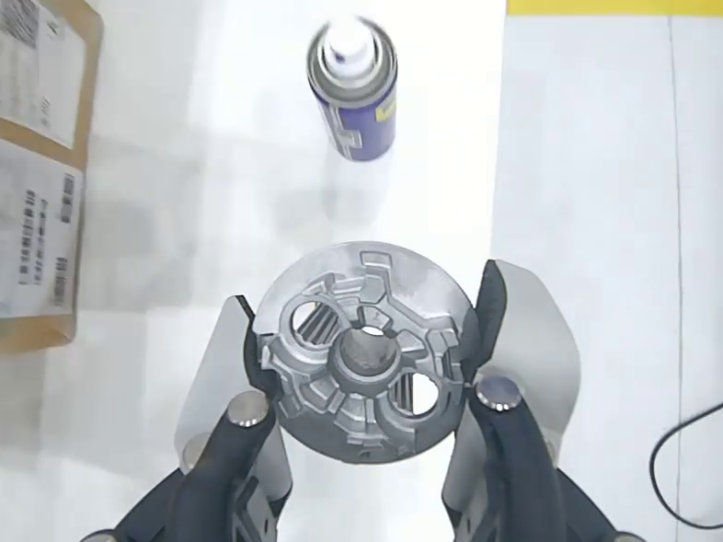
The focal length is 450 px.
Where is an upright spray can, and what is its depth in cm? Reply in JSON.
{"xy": [354, 91], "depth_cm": 20.6}
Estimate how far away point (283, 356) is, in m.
0.111
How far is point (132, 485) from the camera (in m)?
0.315
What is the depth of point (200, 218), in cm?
31.1
